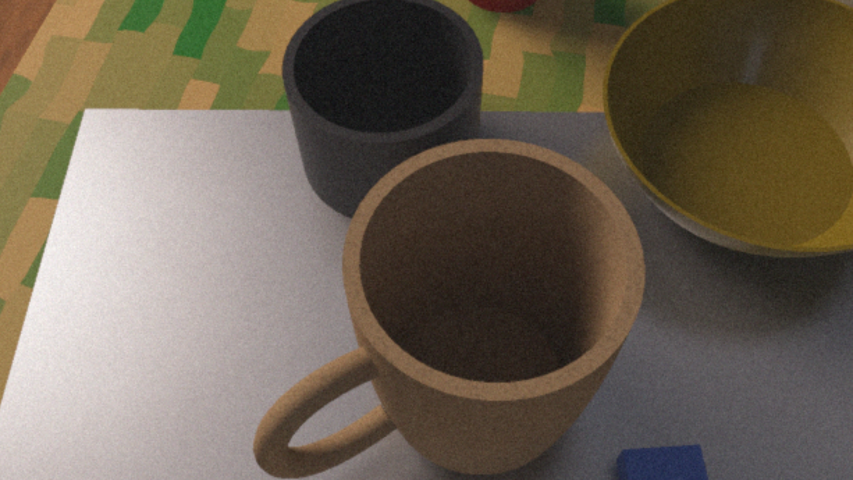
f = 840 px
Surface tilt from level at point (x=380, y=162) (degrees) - 90 degrees
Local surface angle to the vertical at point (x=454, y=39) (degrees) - 0 degrees
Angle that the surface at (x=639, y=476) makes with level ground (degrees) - 0 degrees
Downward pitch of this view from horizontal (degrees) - 59 degrees
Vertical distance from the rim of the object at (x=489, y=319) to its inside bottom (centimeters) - 9 centimetres
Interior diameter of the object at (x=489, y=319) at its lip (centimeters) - 7 centimetres
